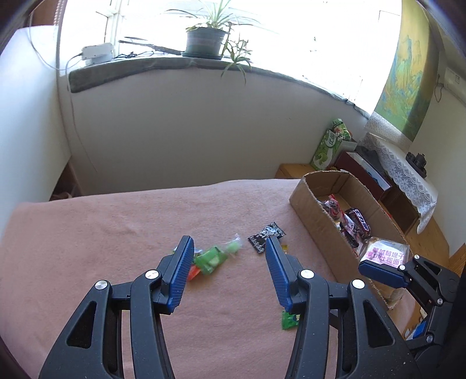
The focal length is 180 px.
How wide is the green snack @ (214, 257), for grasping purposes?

2.3 cm

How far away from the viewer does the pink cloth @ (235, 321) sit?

16.4 cm

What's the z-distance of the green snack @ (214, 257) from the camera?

20.9 cm

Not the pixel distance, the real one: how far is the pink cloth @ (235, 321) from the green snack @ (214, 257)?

8.4 cm

